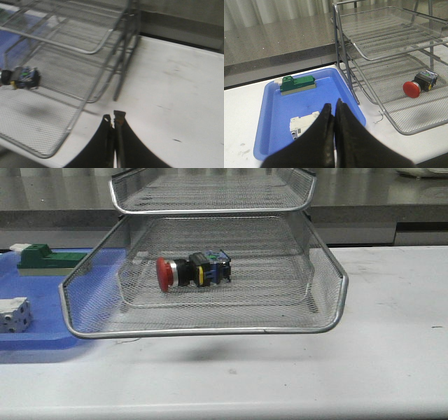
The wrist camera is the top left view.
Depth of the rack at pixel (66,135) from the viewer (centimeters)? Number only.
24
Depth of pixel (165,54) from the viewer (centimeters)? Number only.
54
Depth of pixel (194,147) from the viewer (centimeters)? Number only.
35
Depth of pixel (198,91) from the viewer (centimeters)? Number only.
45
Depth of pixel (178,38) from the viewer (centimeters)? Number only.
56
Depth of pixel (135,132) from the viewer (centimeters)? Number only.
37
